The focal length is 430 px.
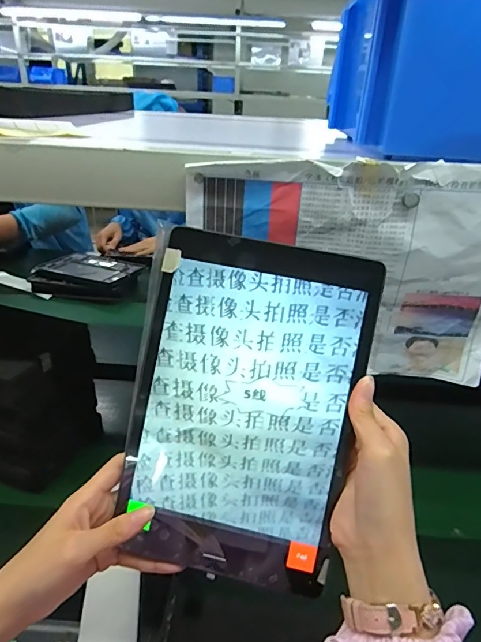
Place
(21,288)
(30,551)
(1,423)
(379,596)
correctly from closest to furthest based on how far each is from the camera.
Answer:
(379,596), (30,551), (1,423), (21,288)

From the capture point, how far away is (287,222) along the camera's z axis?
1.268 feet

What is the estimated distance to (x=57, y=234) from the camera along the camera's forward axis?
5.215 ft

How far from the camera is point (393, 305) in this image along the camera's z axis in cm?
42.1

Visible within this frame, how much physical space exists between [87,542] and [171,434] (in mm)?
94

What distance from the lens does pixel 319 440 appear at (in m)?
0.330

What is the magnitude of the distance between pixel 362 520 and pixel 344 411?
76mm

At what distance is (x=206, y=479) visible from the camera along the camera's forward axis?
340 millimetres

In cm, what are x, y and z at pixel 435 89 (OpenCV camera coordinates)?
(16.2, -19.2, 36.1)

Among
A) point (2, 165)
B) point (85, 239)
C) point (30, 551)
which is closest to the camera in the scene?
point (30, 551)

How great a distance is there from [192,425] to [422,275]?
24.6cm

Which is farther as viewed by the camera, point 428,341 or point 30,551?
point 428,341

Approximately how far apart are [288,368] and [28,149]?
0.951 feet

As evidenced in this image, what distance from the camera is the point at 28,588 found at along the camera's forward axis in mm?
297

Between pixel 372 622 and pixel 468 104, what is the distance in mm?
394

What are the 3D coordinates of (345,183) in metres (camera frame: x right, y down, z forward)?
(0.088, -0.116, 0.367)

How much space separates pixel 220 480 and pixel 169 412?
2.61 inches

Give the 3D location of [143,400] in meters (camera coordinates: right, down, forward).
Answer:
(-0.079, 0.064, 0.351)

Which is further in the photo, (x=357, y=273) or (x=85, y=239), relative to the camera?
(x=85, y=239)

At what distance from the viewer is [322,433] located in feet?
1.083

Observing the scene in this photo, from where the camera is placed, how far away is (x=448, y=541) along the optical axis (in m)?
0.589

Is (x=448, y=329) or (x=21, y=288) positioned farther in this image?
(x=21, y=288)

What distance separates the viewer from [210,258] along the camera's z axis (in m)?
0.345
